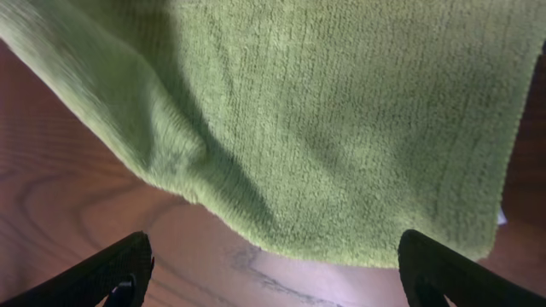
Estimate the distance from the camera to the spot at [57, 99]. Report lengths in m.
Roughly 0.272 metres.
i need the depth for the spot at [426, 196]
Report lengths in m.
Roughly 0.125 metres.
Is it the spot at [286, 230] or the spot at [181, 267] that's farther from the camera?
The spot at [181, 267].
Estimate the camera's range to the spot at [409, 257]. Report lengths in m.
Roughly 0.089 metres.
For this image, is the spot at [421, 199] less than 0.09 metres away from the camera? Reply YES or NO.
NO.
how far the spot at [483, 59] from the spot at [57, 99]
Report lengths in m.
Roughly 0.340 metres.
